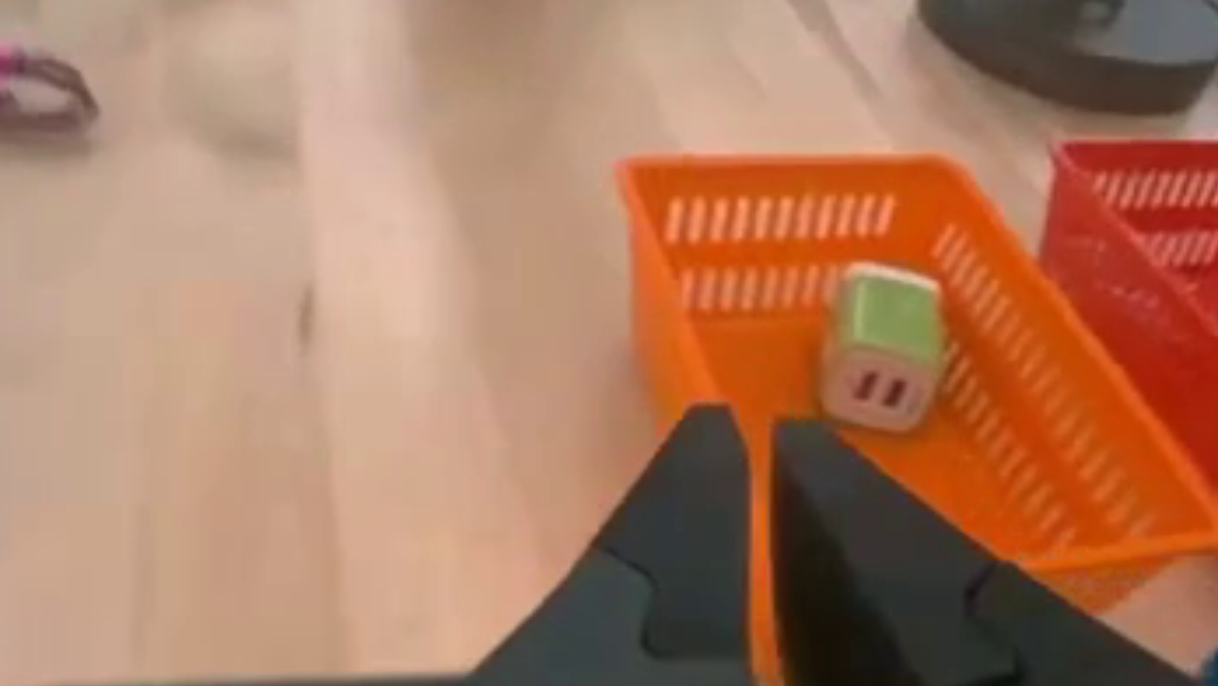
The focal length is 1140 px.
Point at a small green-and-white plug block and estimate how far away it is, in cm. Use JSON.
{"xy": [883, 348], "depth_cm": 32.3}
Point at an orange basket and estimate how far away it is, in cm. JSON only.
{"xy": [957, 383], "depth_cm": 34.5}
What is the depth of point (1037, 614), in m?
0.068
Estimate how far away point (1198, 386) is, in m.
0.328
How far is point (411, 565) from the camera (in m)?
0.279
